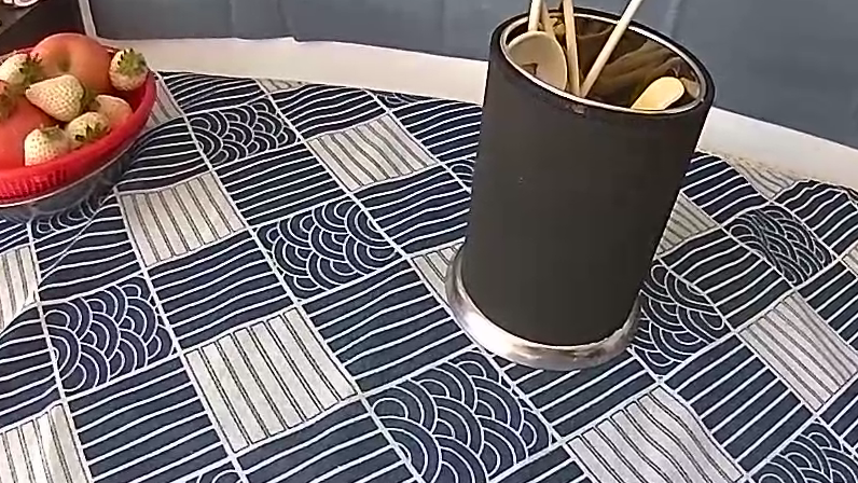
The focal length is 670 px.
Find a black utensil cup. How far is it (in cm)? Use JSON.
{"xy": [577, 182], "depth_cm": 27.9}
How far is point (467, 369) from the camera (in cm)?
36.2
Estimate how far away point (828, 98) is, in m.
0.511
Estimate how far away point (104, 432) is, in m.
0.318
